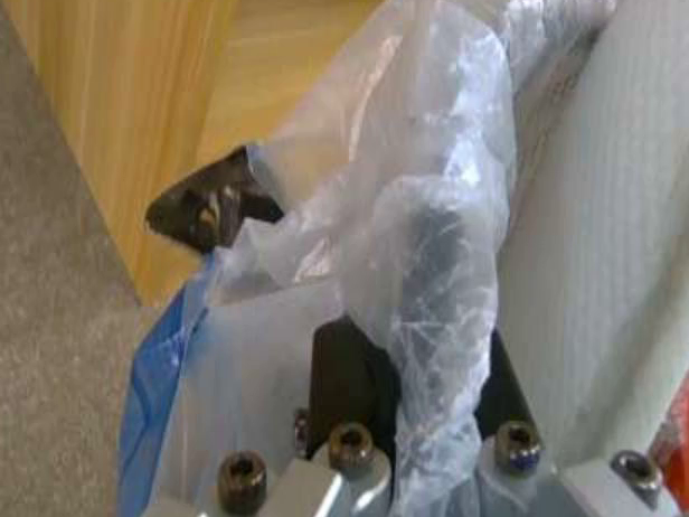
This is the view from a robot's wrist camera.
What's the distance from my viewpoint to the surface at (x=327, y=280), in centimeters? 14.9
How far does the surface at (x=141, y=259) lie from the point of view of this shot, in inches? 19.7
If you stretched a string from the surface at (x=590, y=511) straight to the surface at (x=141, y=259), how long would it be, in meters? 0.477
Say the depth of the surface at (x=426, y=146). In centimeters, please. 12.8
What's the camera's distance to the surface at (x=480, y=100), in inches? 5.3
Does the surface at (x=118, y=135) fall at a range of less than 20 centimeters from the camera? no
